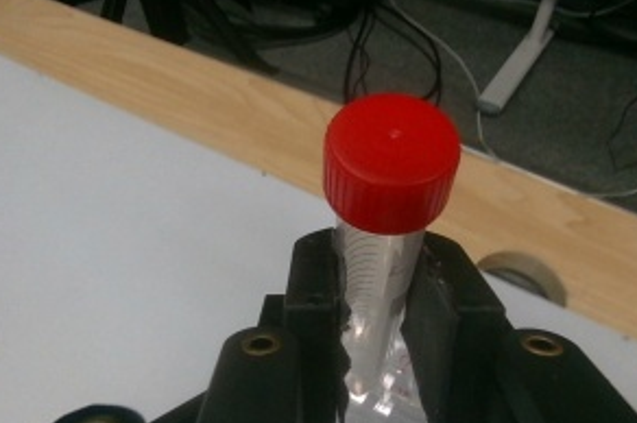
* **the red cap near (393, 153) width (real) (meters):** 0.016
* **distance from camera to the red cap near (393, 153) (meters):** 0.058
